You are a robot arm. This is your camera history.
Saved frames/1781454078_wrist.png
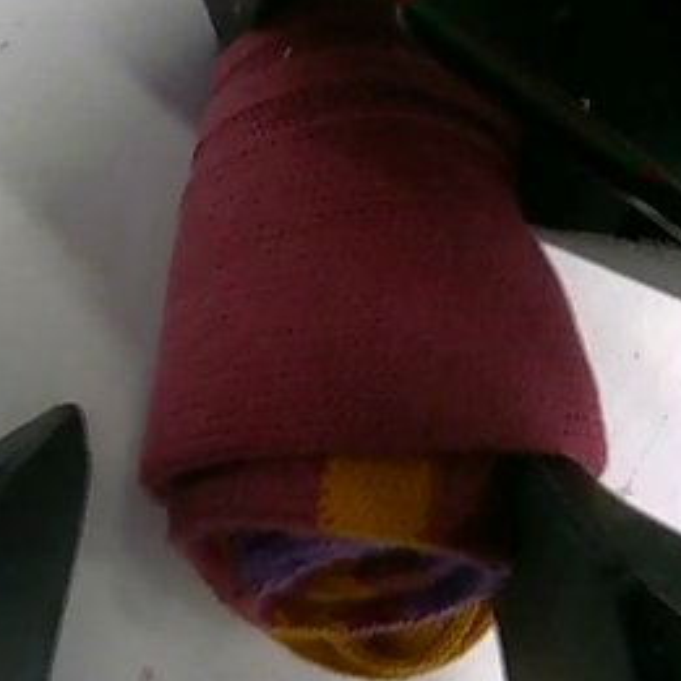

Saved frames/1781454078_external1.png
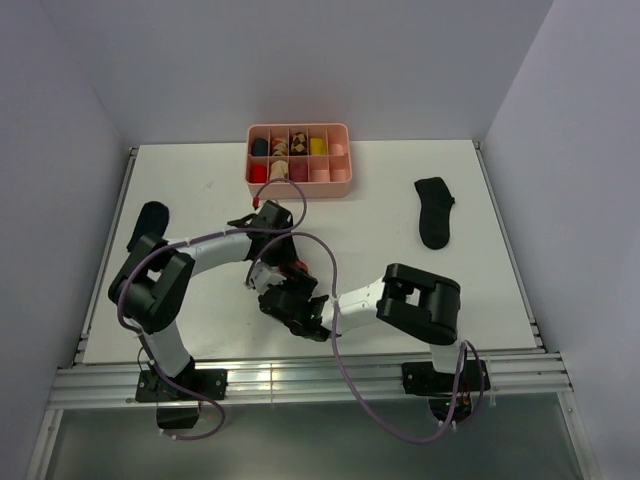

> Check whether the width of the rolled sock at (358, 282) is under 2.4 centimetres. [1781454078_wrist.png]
no
